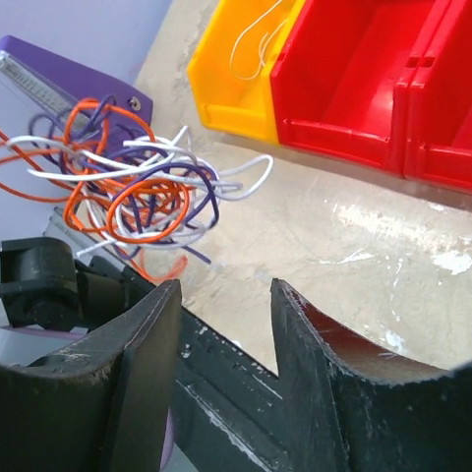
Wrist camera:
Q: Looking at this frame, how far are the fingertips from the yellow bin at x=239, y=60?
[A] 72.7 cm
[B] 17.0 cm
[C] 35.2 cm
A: C
